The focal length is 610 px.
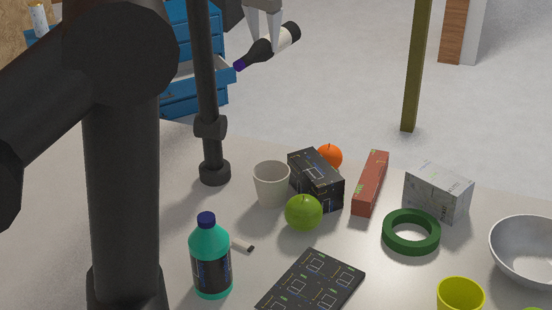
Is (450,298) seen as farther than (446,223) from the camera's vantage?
No

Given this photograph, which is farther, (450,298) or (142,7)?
(450,298)

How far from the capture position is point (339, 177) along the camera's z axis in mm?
1205

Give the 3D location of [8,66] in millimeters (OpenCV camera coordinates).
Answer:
(-252, -83, 573)

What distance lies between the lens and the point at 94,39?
0.560 m

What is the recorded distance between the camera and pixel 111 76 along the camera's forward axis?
1.920ft

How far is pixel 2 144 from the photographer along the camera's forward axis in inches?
21.58

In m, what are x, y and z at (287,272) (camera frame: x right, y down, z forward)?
(0.020, 0.210, 1.090)

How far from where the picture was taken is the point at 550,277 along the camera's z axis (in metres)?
1.076

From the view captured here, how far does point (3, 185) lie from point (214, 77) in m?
0.675

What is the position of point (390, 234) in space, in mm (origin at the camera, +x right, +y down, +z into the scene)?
(216, 149, 1144)

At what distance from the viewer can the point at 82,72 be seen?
0.575 metres

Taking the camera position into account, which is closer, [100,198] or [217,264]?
[100,198]

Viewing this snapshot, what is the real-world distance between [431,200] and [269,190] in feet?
1.047

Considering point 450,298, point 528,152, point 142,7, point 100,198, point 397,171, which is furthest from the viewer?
point 528,152

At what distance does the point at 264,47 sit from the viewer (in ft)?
5.302

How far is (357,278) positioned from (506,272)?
9.95 inches

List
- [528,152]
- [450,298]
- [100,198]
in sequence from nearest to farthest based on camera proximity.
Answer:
1. [100,198]
2. [450,298]
3. [528,152]

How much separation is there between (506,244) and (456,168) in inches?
49.85

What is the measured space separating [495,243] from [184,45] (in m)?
1.717

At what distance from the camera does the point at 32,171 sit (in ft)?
4.477

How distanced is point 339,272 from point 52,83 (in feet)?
2.200

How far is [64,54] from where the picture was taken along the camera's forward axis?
560 millimetres
